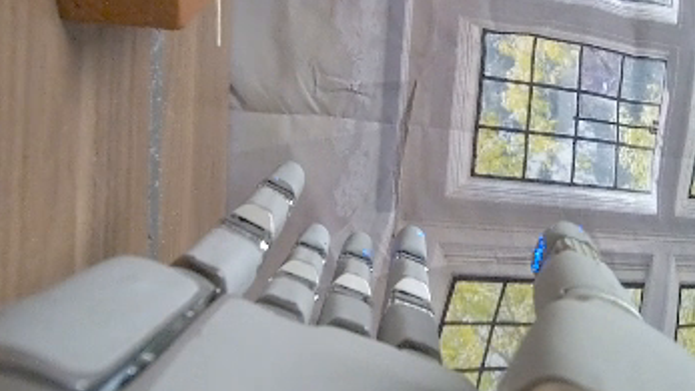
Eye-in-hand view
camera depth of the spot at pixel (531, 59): 546 mm
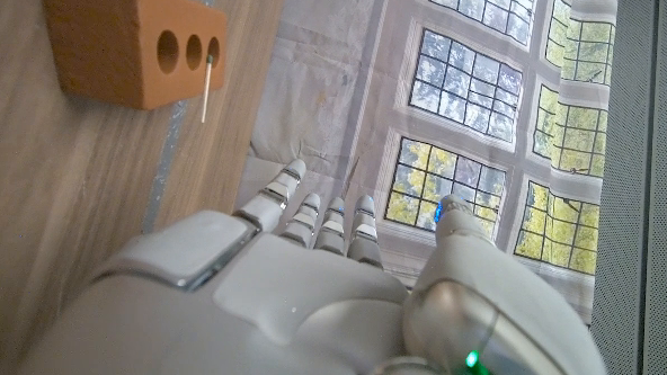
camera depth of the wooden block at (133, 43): 124 mm
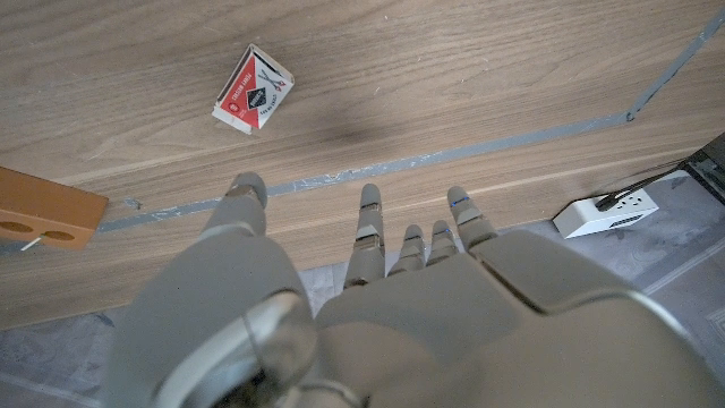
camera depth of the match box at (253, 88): 195 mm
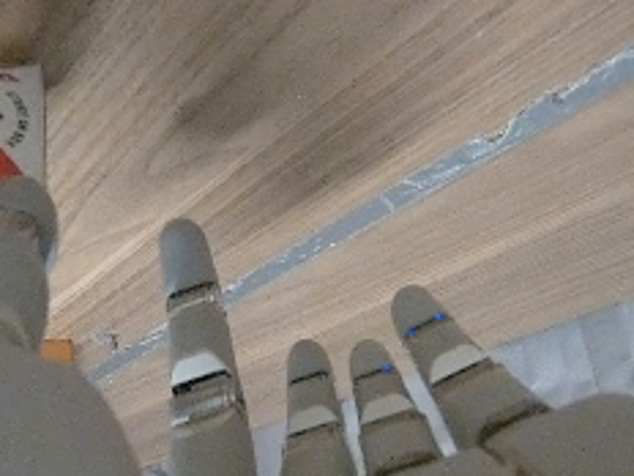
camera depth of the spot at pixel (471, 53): 217 mm
